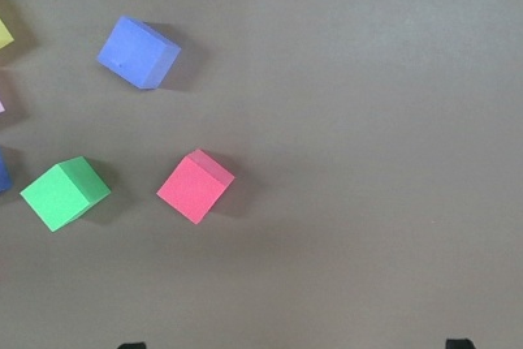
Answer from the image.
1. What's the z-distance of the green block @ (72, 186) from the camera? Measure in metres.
Along the camera's viewing axis, the green block @ (72, 186) is 0.59 metres out.
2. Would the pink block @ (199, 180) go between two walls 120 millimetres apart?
Yep
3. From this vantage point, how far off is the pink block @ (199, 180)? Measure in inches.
The pink block @ (199, 180) appears at a camera distance of 23 inches.
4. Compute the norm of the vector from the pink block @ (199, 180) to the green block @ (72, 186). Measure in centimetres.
The pink block @ (199, 180) and the green block @ (72, 186) are 15 centimetres apart.
